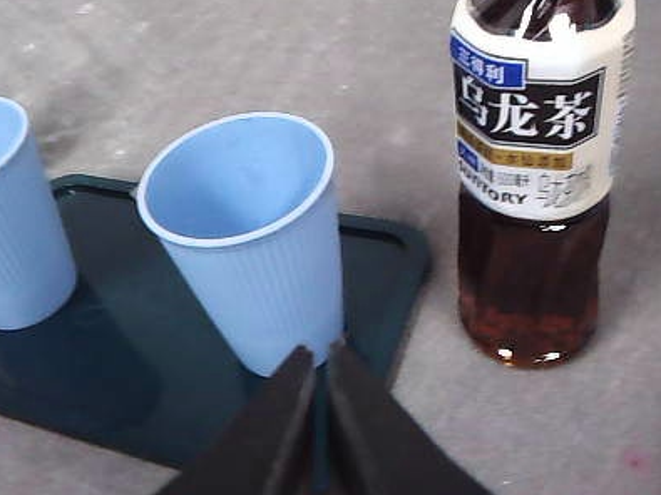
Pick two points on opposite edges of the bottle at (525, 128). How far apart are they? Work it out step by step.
Real size ≈ 5.3 cm
Endpoints: (456, 122), (616, 136)
Size in the image = √((616 - 456)² + (136 - 122)²) = 161 px
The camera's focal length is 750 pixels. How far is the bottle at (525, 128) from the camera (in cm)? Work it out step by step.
Depth = focal length × real size / size in the image = 750 × 5.3 / 161 = 24.7 cm
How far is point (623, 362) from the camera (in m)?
0.338
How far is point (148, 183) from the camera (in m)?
0.312
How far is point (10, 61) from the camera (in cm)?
64.3
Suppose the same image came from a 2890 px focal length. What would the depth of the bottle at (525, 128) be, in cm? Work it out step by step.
Depth = focal length × real size / size in the image = 2890 × 5.3 / 161 = 95.1 cm
